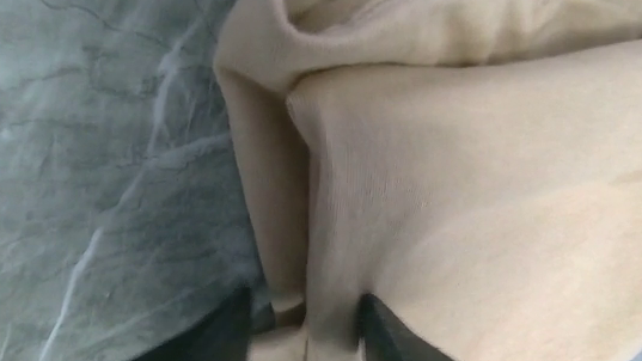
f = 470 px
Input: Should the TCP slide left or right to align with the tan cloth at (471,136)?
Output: right
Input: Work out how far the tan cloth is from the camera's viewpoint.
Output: 11.8 cm
